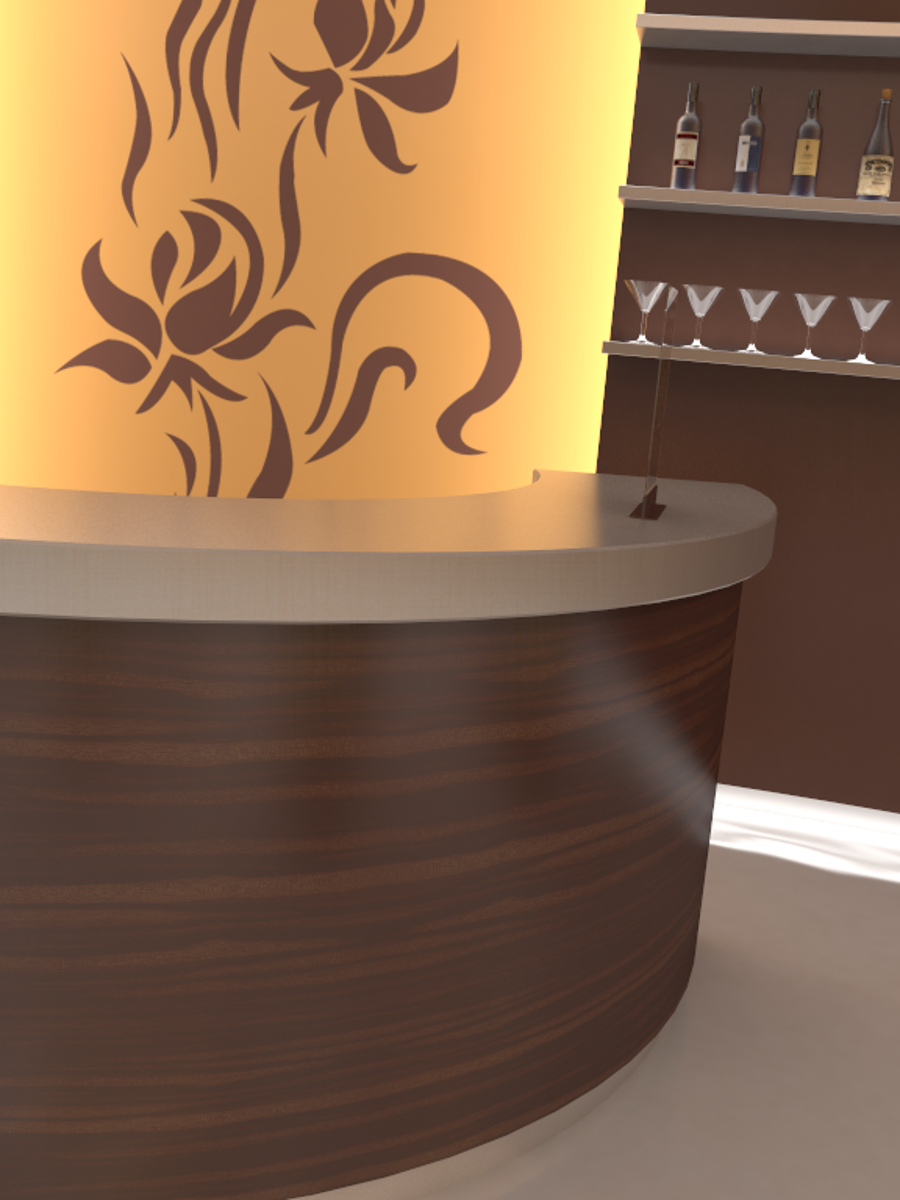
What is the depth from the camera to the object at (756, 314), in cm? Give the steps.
Opposite edges: (773, 290), (750, 352)
Actual span across the line of sight ≈ 18.8 cm
Span in pixels = √((773 − 750)² + (352 − 290)²) = 66 px
Focal length ≈ 1390 px
Depth = focal length × actual span ÷ span in pixels = 1390 × 18.8 ÷ 66 = 395.9 cm
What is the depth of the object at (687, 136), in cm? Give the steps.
Opposite edges: (692, 82), (682, 189)
Actual span across the line of sight ≈ 29.9 cm
Span in pixels = √((692 − 682)² + (189 − 82)²) = 107 px
Depth = focal length × actual span ÷ span in pixels = 1390 × 29.9 ÷ 107 = 388.4 cm
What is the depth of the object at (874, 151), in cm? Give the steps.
Opposite edges: (888, 88), (871, 200)
Actual span across the line of sight ≈ 30.7 cm
Span in pixels = √((888 − 871)² + (200 − 88)²) = 113 px
Depth = focal length × actual span ÷ span in pixels = 1390 × 30.7 ÷ 113 = 377.6 cm
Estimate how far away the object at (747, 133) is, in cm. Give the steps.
Opposite edges: (757, 85), (744, 192)
Actual span across the line of sight ≈ 29.9 cm
Span in pixels = √((757 − 744)² + (192 − 85)²) = 108 px
Depth = focal length × actual span ÷ span in pixels = 1390 × 29.9 ÷ 108 = 384.8 cm
